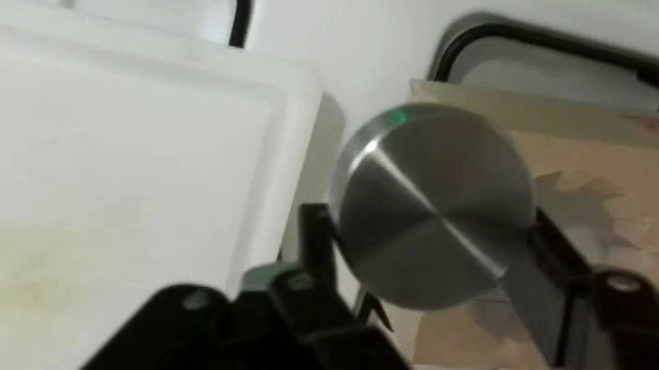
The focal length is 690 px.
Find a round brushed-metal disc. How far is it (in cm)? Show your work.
Location: (433, 209)
Opposite edges: (400, 106), (465, 300)
Size in pixels = √((465 − 400)² + (300 − 106)²) = 205 px
Real size ≈ 4.7 cm
Depth = focal length × real size ÷ size in pixels = 690 × 4.7 ÷ 205 = 15.8 cm
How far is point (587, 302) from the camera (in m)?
0.122
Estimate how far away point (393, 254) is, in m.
0.156
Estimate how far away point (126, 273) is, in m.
0.332
